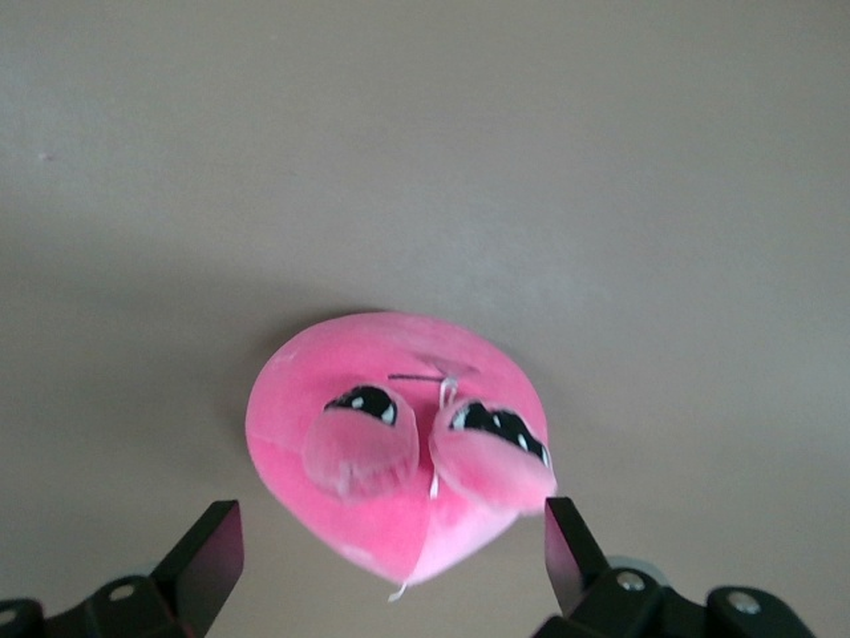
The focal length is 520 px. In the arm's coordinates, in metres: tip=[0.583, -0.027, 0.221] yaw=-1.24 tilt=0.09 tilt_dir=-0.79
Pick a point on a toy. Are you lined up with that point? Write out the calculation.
Toy: pixel (396, 431)
Going straight down, the gripper lands at: (391, 468)
Error right in the picture ~ 0.002 m
Error up in the picture ~ 0.013 m
Picture right, in the arm's axes = (cos(yaw), sin(yaw)) = (cos(-1.24), sin(-1.24)) = (0.325, -0.946)
Picture up, in the arm's axes = (-sin(yaw), cos(yaw)) = (0.946, 0.325)
Move = error right * picture right + error up * picture up = 0.002 * (0.325, -0.946) + 0.013 * (0.946, 0.325) = (0.013, 0.002) m
Goal = tip + move = (0.583, -0.027) + (0.013, 0.002) = (0.596, -0.025) m
Length of the move = sqrt(0.013**2 + 0.002**2) = 0.013 m
Lined up (within 0.02 m)? 0.013 < 0.02, so yes
